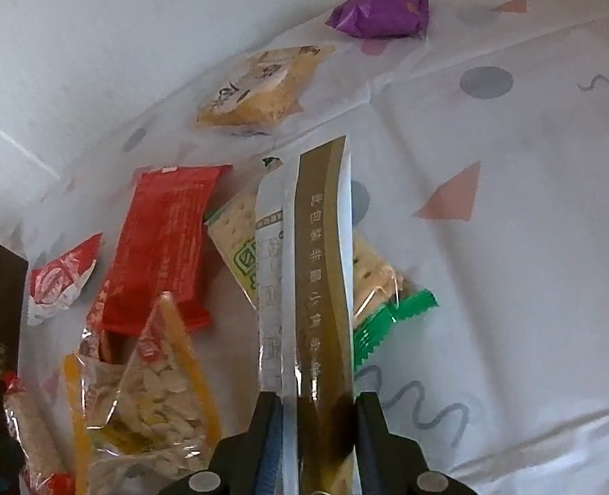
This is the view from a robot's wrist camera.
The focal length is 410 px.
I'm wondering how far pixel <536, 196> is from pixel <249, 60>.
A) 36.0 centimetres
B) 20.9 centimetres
B
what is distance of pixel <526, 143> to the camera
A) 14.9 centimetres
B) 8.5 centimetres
A
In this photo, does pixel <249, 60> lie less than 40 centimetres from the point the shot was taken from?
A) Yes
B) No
A
